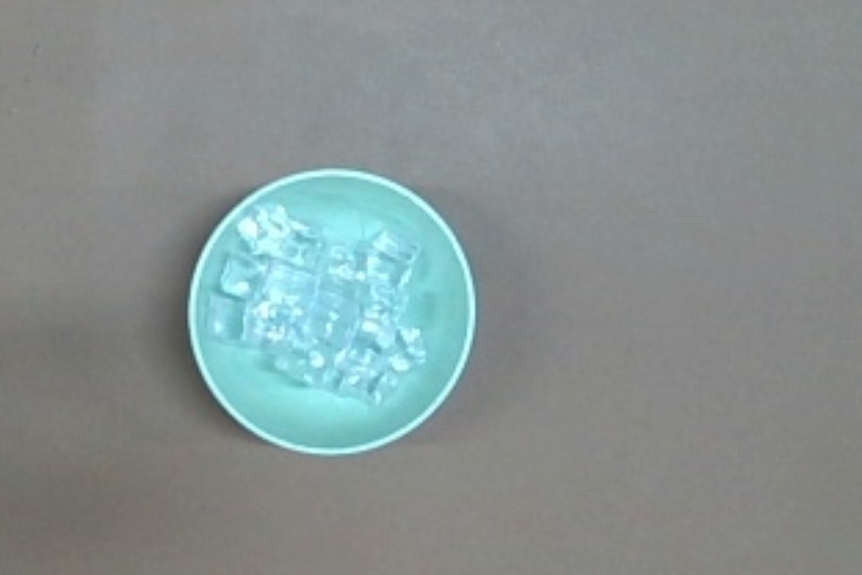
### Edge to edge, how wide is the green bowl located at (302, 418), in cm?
13.6 centimeters

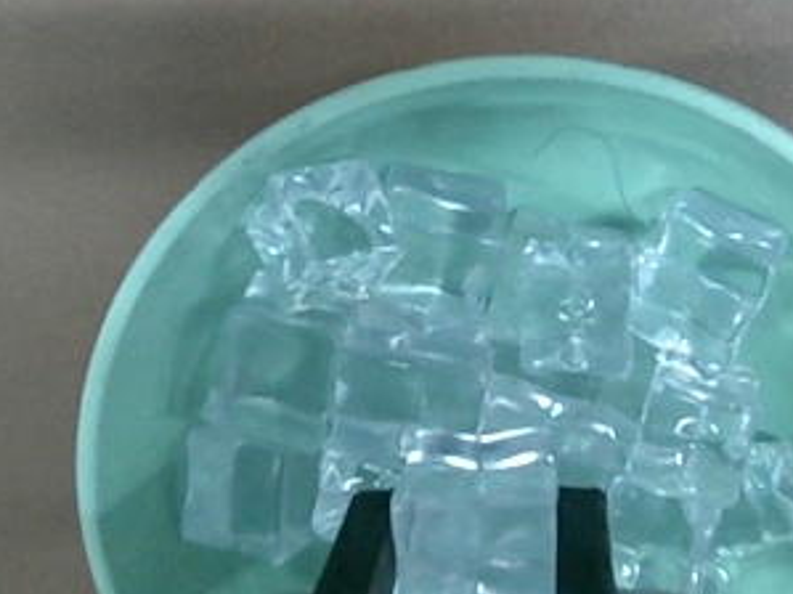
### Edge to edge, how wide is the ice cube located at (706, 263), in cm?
2.4 centimeters

